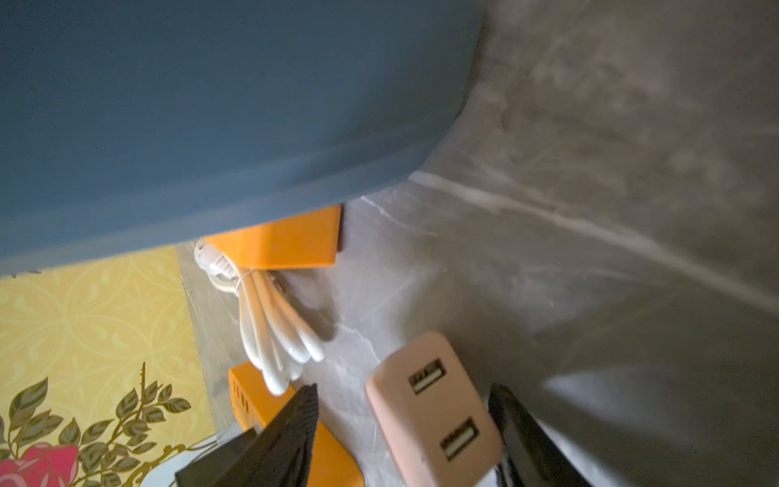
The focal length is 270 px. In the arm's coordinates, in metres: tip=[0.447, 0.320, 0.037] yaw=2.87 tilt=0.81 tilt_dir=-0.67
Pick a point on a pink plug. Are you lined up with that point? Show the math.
Pink plug: at (435, 412)
Where the gripper would land if lowered straight down: (398, 400)
Offset right in the picture ≈ 0.016 m
Offset up in the picture ≈ 0.006 m (measured parallel to the ground, though from here the point appears below the landing spot)
Picture right, in the arm's axes = (cos(yaw), sin(yaw)) = (cos(2.87), sin(2.87)) = (-0.963, 0.268)
Picture up, in the arm's axes = (-sin(yaw), cos(yaw)) = (-0.268, -0.963)
Move = offset right · picture right + offset up · picture up = 0.016 · (-0.963, 0.268) + 0.006 · (-0.268, -0.963) = (-0.017, -0.001) m
Target = tip + move = (0.447, 0.320) + (-0.017, -0.001) = (0.430, 0.319) m
Length of the move = √((-0.017)² + (-0.001)²) = 0.017 m
Lined up (within 0.02 m)? 0.017 < 0.02, so yes
